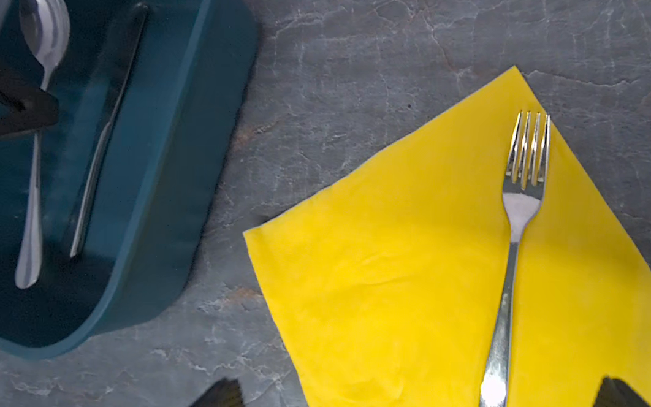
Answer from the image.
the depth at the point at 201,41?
I'd estimate 25.2 cm.
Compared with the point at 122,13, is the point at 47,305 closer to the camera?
Yep
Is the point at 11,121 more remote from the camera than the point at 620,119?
Yep
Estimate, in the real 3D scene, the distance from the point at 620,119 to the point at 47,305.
Just about 37.1 cm.
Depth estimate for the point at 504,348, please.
Somewhere near 20.8 cm.
